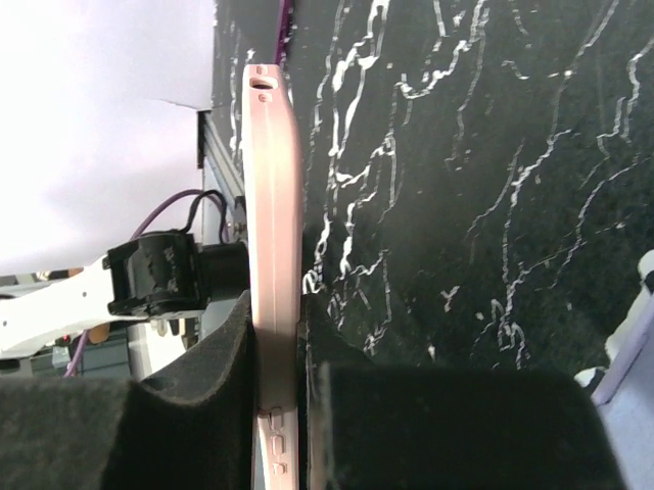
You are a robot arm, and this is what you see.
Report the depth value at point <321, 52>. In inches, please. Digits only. 12.0
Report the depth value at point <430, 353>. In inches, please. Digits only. 9.1
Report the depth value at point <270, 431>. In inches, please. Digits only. 4.4
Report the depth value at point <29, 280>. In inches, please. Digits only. 28.1
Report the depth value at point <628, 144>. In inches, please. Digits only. 5.3
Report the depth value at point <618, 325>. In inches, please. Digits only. 5.7
